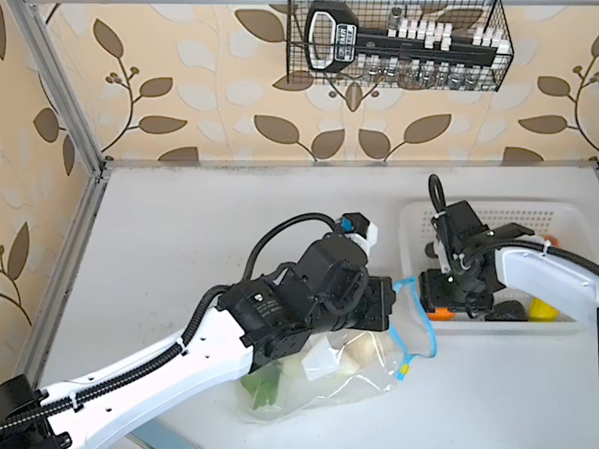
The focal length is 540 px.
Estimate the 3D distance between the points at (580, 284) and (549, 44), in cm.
63.4
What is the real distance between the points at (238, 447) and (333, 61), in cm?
63.8
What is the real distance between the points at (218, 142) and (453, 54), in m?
0.590
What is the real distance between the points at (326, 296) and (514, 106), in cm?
77.3
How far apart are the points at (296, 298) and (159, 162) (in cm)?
81.3
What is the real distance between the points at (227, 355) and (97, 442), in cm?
12.6
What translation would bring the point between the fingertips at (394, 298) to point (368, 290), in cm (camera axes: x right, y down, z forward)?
-4.4, -2.4, -9.2
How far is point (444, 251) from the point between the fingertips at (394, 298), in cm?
11.5
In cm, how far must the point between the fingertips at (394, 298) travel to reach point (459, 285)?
11.8
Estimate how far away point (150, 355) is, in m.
0.479
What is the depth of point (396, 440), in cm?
85.4
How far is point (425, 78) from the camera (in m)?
0.899
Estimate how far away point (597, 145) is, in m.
1.237
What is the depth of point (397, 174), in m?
1.239
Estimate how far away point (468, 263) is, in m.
0.708
